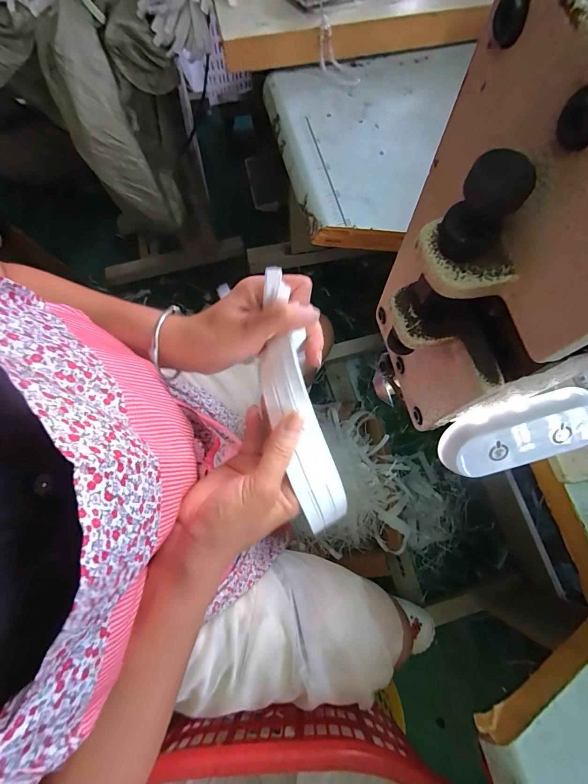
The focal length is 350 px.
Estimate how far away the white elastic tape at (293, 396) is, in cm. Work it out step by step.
Edges: (264, 273), (329, 528)
True size ≈ 22.3 cm
Size in the image = √((329 − 264)² + (528 − 273)²) = 263 px
Distance = focal length × true size ÷ size in the image = 350 × 22.3 ÷ 263 = 29.7 cm
